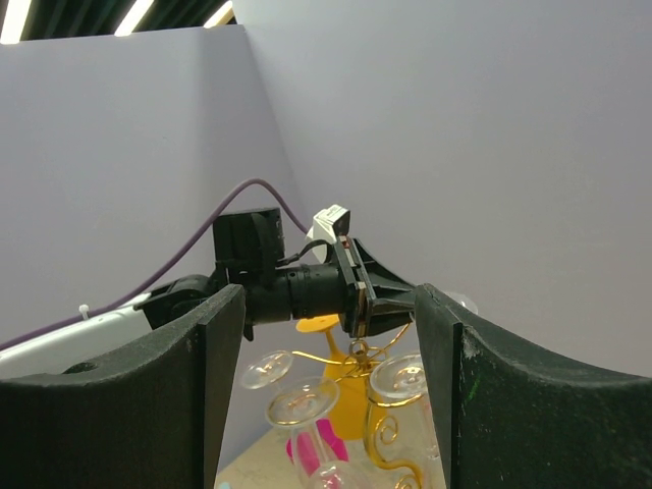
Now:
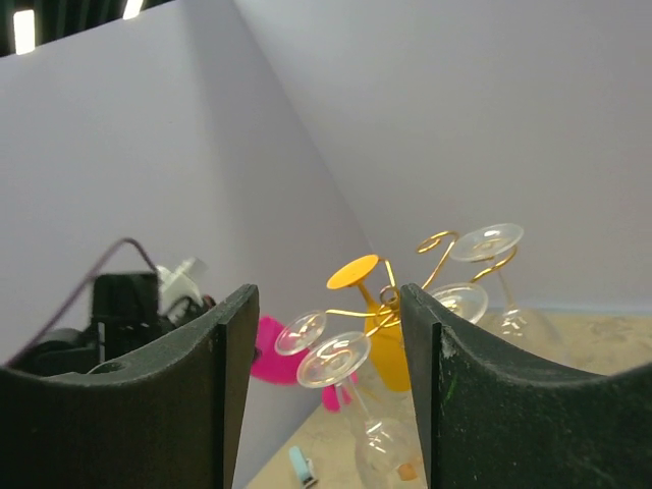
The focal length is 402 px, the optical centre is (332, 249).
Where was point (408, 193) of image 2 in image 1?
[374, 247]
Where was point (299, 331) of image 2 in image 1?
[264, 367]
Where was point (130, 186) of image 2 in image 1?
[107, 193]
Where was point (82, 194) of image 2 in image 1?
[55, 191]
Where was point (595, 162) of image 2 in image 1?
[544, 252]
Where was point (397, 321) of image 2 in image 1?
[362, 373]
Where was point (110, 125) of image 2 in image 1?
[99, 130]
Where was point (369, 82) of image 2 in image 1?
[357, 140]
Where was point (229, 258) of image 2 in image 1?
hidden
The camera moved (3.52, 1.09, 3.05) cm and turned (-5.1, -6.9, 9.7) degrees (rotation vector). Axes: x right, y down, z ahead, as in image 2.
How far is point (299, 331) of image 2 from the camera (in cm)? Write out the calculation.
In image 1: (264, 367)
Lens distortion: small
Corrected for the turn = (264, 367) rotated by (5.1, 6.9, -9.7) degrees = (331, 334)
Shift in x = 331 - 299 = 32 px
Pixels from centre = 331 - 332 = -1 px
Depth = (focal length × move right - pixels from centre × move ahead) / shift = (402 × 3.52 - (-1) × 3.05) / 32 = (1415.04 - (-3.05)) / 32 = 1418.09 / 32 = 44.3 cm
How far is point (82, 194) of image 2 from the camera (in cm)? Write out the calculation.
In image 1: (55, 191)
Lens distortion: small
Corrected for the turn = (55, 191) rotated by (5.1, 6.9, -9.7) degrees = (110, 201)
Shift in x = 110 - 82 = 28 px
Pixels from centre = 110 - 332 = -222 px
Depth = (focal length × move right - pixels from centre × move ahead) / shift = (402 × 3.52 - (-222) × 3.05) / 28 = (1415.04 - (-677.1)) / 28 = 2092.14 / 28 = 74.7 cm
